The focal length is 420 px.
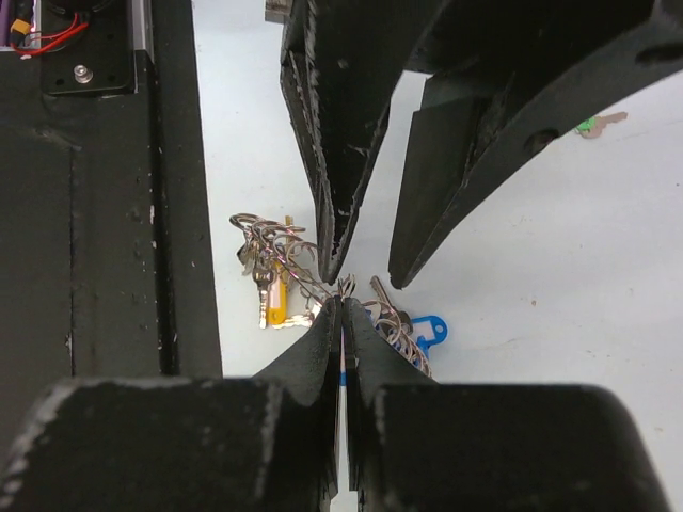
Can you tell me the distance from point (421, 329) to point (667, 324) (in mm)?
208

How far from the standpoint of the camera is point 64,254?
12.21 inches

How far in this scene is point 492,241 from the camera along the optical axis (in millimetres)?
344

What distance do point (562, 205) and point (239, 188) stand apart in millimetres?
274

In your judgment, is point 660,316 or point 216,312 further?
point 660,316

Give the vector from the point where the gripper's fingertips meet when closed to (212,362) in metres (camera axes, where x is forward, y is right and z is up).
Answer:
(0.159, -0.098, -0.060)

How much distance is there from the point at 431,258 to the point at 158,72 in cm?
28.7

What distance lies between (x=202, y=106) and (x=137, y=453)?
0.369m

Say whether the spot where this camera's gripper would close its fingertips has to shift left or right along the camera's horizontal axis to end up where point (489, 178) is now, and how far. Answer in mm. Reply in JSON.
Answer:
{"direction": "right", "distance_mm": 41}

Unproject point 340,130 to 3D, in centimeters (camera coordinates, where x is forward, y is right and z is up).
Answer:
(9.9, -0.1, 3.0)

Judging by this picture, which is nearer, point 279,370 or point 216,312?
point 279,370

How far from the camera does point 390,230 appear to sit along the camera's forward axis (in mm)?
339

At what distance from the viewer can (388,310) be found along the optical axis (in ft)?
1.044

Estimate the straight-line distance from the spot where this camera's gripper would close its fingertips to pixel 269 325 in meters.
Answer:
0.178

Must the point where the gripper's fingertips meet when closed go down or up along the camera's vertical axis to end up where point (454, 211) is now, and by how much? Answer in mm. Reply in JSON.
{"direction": "up", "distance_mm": 31}

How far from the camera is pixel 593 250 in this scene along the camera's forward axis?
0.350 m

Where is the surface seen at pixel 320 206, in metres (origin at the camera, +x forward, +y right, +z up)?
(0.138, -0.008, 0.017)

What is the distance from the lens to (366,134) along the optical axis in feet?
0.328

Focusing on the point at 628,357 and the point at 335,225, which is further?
the point at 628,357

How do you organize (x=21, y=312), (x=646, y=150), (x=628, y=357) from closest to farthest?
1. (x=21, y=312)
2. (x=628, y=357)
3. (x=646, y=150)

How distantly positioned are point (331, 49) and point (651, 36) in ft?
0.177

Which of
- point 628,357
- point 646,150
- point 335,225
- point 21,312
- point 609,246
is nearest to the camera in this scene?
point 335,225

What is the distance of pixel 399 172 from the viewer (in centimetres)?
35.2

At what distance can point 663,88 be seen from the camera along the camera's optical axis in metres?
0.394

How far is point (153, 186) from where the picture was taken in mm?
332

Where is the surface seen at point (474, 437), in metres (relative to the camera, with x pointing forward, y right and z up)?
(0.032, 0.010, -0.014)

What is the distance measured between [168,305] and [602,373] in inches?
13.50
